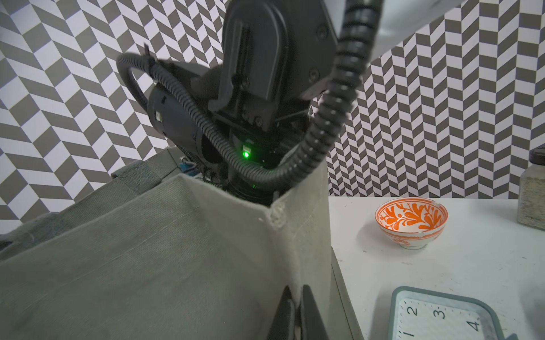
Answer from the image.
> How wide is the orange-patterned bowl where the fingers would close on it in inches?
4.2 in
